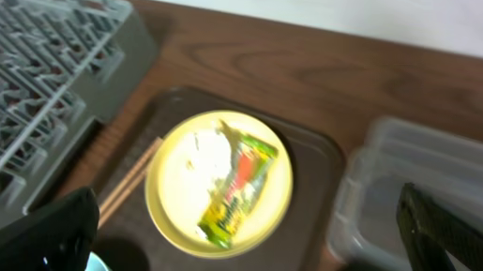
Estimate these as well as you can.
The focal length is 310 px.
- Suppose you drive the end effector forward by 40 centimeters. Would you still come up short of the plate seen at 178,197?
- no
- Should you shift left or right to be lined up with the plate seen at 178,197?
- To grasp the plate seen at 178,197, the jaws have to slide left.
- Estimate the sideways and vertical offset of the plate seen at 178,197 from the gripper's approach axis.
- In the gripper's frame, pointing the fingers straight at the plate seen at 178,197 calls for a shift of 8.1 centimeters to the left and 20.0 centimeters down.
